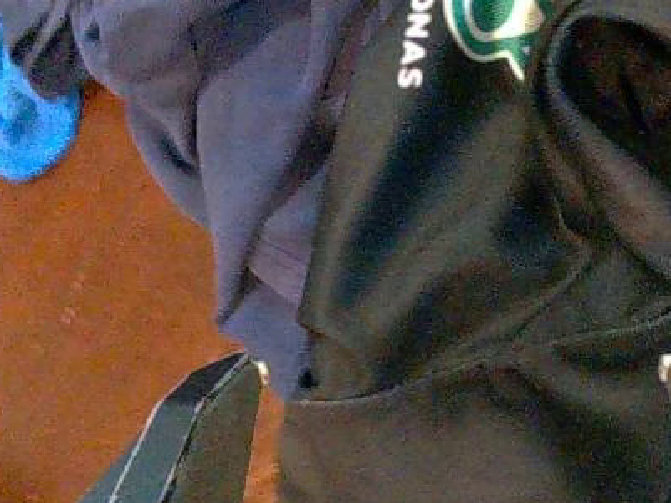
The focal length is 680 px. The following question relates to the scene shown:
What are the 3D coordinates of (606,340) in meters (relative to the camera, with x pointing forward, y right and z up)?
(0.174, 0.072, -0.023)

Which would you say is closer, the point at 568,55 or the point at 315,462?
the point at 568,55

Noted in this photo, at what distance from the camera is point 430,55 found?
7.26 inches

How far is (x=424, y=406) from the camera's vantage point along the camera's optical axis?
199 mm

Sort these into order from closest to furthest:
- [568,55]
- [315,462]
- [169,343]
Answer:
[568,55]
[315,462]
[169,343]

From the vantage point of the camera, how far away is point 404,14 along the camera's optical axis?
0.19 m

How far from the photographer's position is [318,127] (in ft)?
0.85

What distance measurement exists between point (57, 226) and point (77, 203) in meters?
0.02

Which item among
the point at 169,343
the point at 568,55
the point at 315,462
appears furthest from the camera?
the point at 169,343

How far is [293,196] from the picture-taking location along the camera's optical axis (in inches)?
10.47

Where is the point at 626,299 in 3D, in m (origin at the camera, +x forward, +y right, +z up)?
(0.174, 0.077, -0.013)

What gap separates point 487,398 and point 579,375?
2.8cm

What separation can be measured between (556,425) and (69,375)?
0.26 meters

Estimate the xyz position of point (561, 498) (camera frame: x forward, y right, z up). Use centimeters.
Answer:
(18.8, 6.5, -7.2)

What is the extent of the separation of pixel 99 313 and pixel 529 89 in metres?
0.26

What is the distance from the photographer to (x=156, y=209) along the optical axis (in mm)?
342

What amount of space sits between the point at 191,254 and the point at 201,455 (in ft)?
0.81

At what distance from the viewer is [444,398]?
197 millimetres

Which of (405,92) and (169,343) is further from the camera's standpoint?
(169,343)

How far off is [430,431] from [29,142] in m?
0.29

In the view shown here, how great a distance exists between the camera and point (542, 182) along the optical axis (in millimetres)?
185

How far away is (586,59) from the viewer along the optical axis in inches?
6.44
